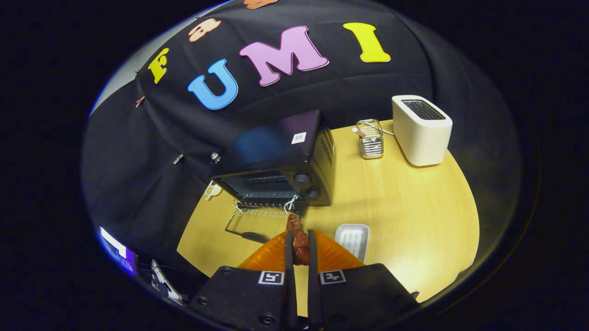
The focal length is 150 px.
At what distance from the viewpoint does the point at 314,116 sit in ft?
1.239

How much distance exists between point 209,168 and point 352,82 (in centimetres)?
117.1

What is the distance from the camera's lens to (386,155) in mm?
425

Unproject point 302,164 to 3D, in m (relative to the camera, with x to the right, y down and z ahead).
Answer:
(0.007, -0.014, 0.269)

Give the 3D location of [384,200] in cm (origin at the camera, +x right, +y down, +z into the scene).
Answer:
(21.5, 8.3, 33.0)

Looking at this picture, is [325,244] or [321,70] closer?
[325,244]

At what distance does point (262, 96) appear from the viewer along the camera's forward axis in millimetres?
650

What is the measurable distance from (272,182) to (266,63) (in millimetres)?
613

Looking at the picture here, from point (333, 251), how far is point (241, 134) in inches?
20.83

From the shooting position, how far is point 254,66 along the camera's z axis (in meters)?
0.517

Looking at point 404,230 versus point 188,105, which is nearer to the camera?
point 404,230

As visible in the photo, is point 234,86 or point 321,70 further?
point 234,86

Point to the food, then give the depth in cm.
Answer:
[299,239], 11.6 cm

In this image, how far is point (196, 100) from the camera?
653 mm

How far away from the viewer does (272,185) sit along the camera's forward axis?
50.7 centimetres

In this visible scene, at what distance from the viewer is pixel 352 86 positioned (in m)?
0.554

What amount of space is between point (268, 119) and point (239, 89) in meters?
0.255

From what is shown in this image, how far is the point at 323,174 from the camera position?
0.318m
